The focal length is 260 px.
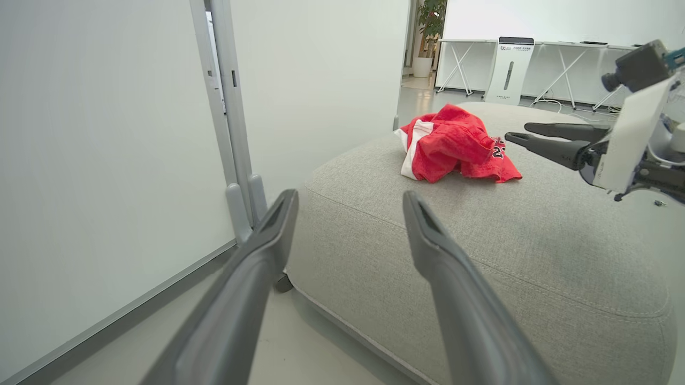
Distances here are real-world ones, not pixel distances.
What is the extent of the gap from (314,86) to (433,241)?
2.647 feet

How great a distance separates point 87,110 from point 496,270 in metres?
0.624

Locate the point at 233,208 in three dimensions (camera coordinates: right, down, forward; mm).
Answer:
(-280, 61, 671)

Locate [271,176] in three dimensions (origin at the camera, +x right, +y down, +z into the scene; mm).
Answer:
(-208, -25, 767)

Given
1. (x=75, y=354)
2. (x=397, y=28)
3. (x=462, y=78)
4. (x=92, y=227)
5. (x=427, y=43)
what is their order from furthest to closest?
1. (x=427, y=43)
2. (x=462, y=78)
3. (x=397, y=28)
4. (x=75, y=354)
5. (x=92, y=227)

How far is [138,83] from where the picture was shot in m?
0.441

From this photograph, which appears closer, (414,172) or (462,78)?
(414,172)

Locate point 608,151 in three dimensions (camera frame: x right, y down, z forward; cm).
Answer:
(22.1, -2.8, 20.8)

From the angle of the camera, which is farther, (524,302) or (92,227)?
(92,227)

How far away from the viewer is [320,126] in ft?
2.925

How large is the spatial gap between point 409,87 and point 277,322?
4.110 meters

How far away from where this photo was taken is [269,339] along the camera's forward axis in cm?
54.0

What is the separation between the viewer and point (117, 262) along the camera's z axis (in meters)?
0.484

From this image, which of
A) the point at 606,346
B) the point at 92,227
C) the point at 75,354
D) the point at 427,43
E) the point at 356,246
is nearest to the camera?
the point at 606,346

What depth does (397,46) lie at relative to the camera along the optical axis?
1186 millimetres

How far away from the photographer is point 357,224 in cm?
39.2

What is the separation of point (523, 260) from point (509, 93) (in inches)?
131.91

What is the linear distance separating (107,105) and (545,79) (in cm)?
393.4

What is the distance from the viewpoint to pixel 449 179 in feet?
1.367

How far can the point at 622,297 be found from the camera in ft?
0.825

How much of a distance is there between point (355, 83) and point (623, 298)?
0.926 meters

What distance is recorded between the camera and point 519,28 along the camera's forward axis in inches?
113.75

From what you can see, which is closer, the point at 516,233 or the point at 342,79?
the point at 516,233
